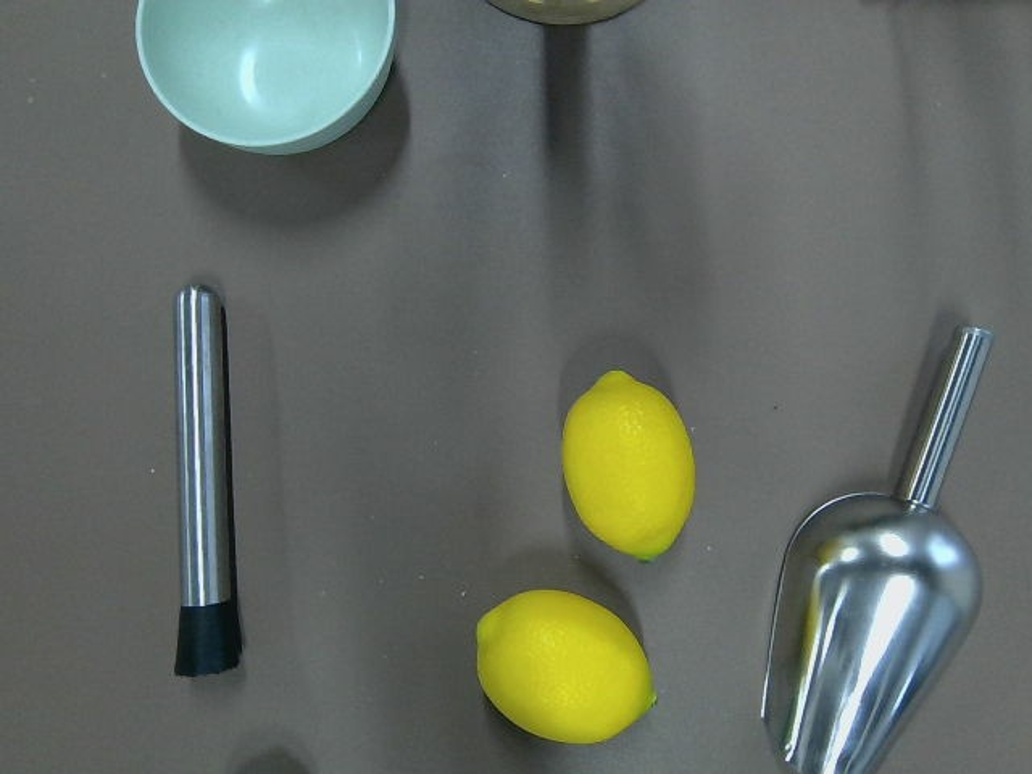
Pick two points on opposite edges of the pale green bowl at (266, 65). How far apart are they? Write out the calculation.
Physical size ~ 12.2 cm
Opposite edges: (145, 77), (386, 77)
Size in the image = 386 - 145 = 241 px
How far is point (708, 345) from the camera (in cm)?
40.6
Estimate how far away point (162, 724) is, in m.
0.406
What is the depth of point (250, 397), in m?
0.419
